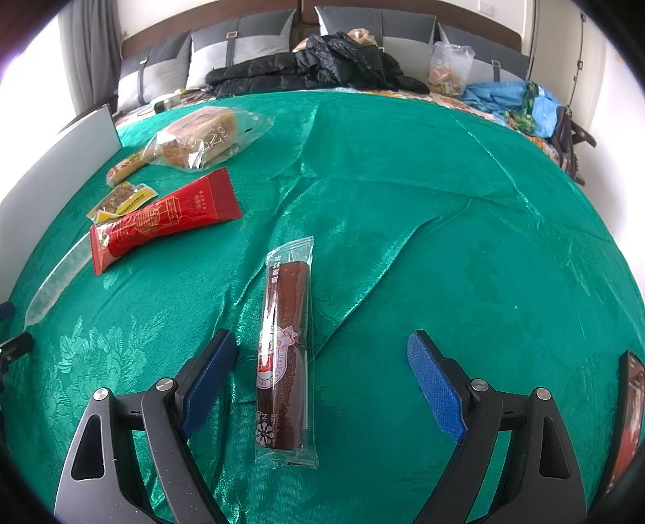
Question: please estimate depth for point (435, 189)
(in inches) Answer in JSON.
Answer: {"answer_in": 7.7}

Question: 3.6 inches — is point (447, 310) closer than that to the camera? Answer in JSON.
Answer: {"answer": false}

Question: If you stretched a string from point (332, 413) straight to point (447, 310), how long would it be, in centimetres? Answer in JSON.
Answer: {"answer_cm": 8.3}

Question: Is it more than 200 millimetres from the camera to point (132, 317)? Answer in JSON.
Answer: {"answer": false}

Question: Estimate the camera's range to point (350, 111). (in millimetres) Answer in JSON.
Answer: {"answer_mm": 323}

